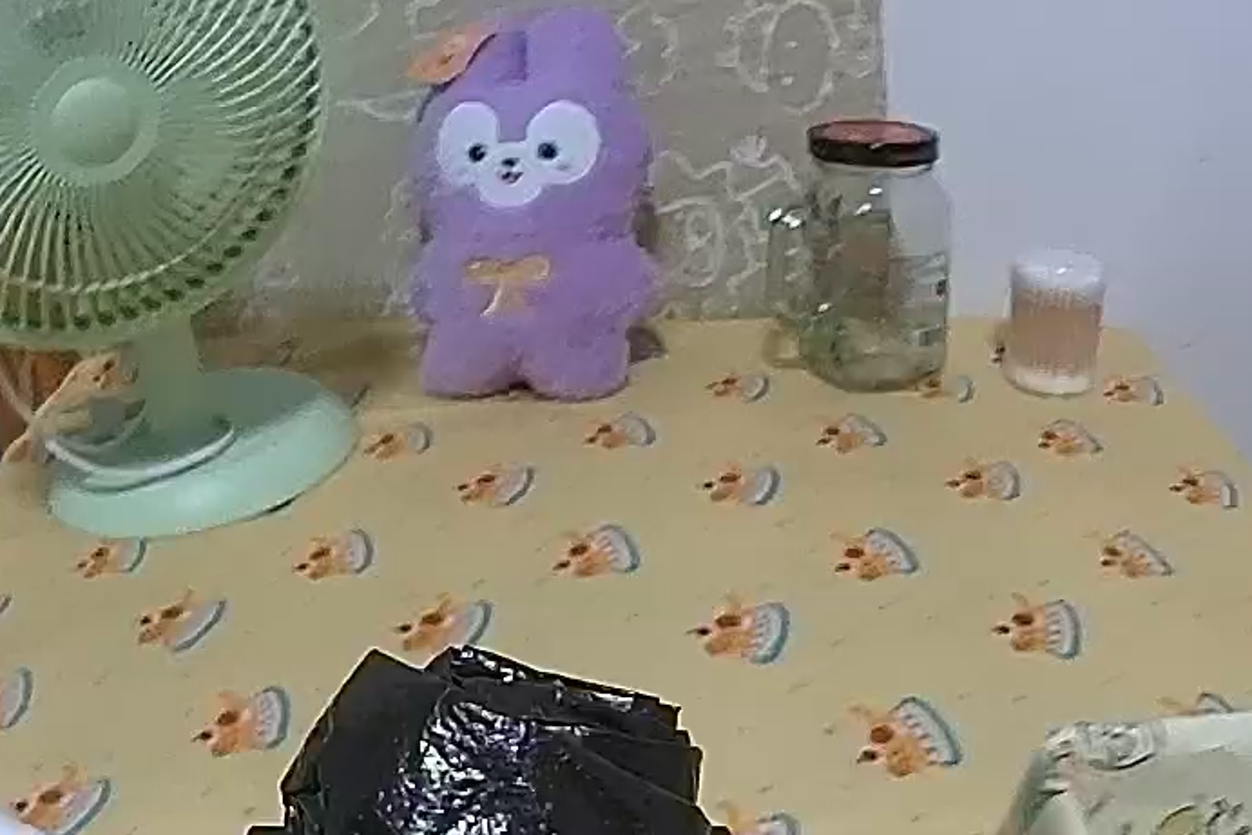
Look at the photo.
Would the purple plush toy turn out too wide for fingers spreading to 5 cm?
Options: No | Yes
Yes
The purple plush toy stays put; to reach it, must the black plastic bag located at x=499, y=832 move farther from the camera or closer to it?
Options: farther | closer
farther
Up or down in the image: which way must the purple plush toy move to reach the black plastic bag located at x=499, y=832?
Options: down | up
down
